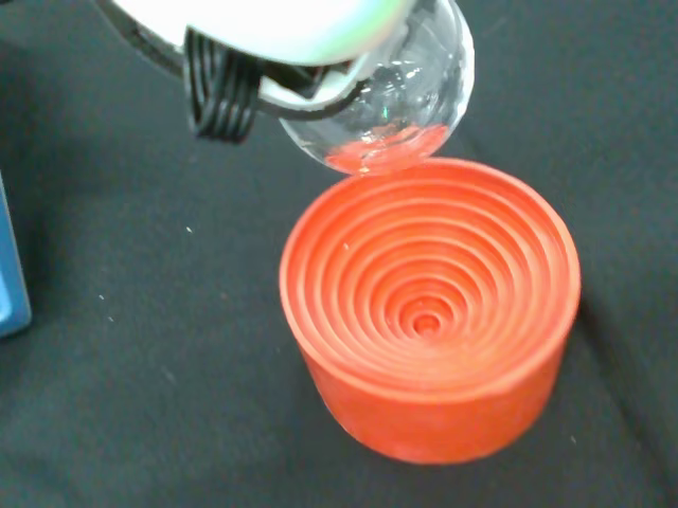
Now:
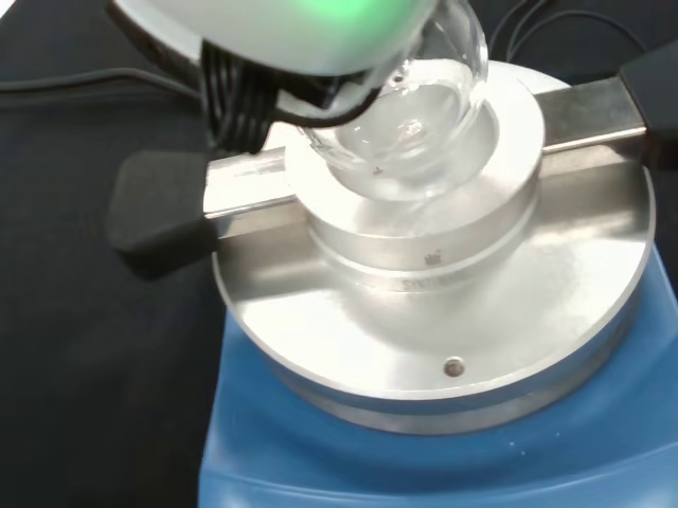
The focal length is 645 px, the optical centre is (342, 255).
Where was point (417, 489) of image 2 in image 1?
out of view
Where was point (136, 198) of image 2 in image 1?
out of view
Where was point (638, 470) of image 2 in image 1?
out of view
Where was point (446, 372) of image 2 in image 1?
out of view
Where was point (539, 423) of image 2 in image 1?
out of view
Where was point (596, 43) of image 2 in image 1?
out of view
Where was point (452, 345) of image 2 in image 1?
out of view
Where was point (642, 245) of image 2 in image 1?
out of view
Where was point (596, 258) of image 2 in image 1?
out of view
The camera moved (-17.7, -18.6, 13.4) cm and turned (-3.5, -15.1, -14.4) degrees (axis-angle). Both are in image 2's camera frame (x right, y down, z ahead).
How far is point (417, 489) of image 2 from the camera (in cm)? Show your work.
Match in image 1: out of view, so can't triangulate
Estimated depth ≈ 18.6 cm
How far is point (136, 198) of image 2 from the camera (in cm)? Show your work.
Match in image 1: out of view, so can't triangulate
Estimated depth ≈ 20.2 cm
